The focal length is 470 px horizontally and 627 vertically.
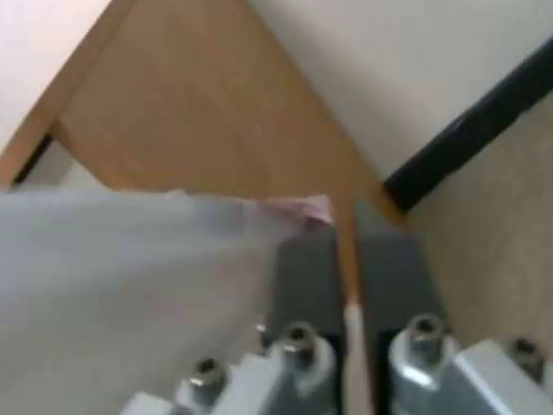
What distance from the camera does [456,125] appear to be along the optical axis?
1.990 ft

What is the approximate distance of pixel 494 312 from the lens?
50.5 cm

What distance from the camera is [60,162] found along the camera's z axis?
28.1 centimetres

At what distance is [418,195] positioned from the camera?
2.168ft

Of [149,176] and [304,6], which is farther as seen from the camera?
[304,6]

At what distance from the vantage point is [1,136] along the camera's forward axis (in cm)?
67.8

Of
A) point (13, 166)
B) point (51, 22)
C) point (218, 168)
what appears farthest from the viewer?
point (51, 22)

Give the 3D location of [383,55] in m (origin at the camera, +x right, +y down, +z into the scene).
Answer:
(0.134, -0.142, 0.571)

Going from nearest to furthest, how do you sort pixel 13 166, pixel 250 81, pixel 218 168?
1. pixel 13 166
2. pixel 218 168
3. pixel 250 81

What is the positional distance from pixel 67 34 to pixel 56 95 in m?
0.354

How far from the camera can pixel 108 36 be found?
1.105 feet

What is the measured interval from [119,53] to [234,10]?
0.206 metres

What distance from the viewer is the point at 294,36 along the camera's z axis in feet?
1.862

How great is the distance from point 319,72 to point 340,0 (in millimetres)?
74

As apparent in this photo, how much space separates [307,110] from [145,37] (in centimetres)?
23.3

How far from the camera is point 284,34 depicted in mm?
567

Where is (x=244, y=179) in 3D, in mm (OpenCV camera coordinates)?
(-26, -19, 401)

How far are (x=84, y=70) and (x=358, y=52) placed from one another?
35.5 cm

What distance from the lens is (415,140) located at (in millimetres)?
627

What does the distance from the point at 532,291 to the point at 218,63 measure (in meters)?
0.369

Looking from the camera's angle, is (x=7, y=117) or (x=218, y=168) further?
(x=7, y=117)

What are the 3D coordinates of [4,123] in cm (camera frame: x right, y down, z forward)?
(-37.1, -8.8, 66.5)
